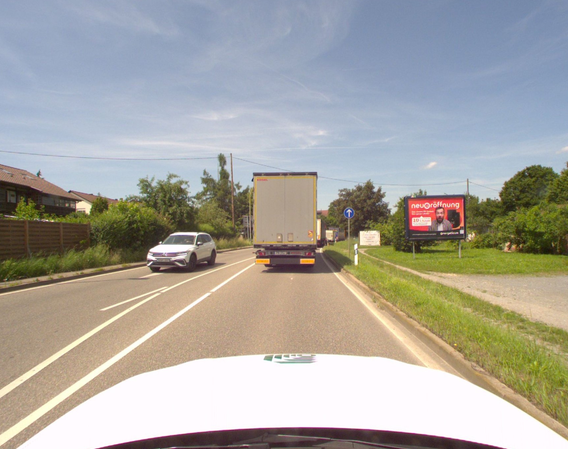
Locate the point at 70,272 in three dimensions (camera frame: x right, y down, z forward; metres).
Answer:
(-8.35, 1.86, 12.54)

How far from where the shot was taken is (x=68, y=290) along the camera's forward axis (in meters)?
8.95

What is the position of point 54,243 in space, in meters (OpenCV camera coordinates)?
(-9.69, 0.79, 13.59)

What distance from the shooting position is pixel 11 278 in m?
10.4

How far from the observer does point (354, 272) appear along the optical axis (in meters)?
10.7

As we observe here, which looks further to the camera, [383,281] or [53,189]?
[53,189]

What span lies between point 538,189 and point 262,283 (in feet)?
200

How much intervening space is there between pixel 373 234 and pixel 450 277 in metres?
25.4

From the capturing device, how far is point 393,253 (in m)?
26.0

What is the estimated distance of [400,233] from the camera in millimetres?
26682

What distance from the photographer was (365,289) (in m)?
8.19

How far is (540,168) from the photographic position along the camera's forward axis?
5433cm

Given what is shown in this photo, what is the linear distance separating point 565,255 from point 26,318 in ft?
84.3

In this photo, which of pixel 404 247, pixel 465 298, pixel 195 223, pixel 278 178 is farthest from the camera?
pixel 195 223

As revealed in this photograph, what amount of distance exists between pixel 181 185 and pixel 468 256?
21.3 metres

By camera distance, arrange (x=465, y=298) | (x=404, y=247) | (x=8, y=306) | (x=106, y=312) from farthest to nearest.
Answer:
(x=404, y=247) > (x=465, y=298) > (x=8, y=306) > (x=106, y=312)

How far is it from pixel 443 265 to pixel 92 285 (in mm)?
16154

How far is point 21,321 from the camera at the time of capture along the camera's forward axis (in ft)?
19.0

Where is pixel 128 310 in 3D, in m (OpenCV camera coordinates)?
(-3.19, 1.75, 6.58)

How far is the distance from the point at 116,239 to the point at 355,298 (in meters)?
13.9

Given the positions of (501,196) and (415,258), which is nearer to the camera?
(415,258)

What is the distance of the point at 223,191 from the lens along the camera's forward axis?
4900cm

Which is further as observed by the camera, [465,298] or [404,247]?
[404,247]
